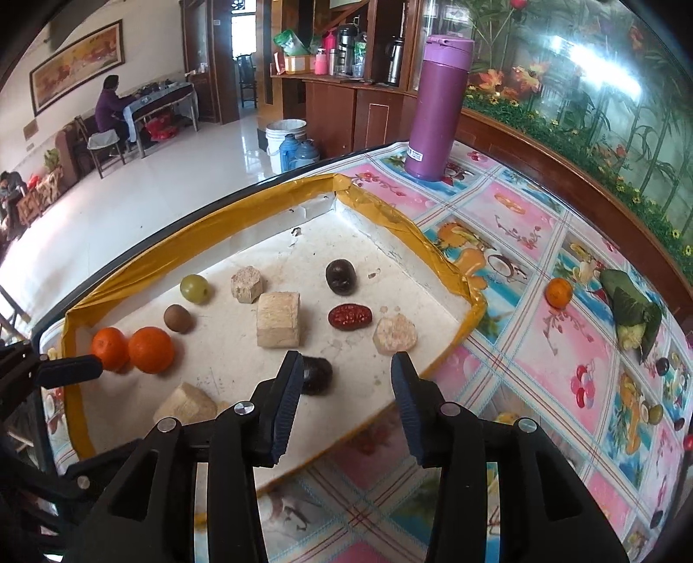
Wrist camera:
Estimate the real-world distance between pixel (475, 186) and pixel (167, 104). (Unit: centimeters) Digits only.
352.2
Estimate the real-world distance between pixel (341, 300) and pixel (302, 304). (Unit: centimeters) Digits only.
3.0
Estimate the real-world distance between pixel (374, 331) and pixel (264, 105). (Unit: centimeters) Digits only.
226.8
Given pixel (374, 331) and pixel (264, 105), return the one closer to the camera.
pixel (374, 331)
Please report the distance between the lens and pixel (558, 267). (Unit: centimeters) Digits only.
25.3
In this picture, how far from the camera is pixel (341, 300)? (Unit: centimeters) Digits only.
20.4
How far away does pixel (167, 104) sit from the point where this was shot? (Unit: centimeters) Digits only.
205.4
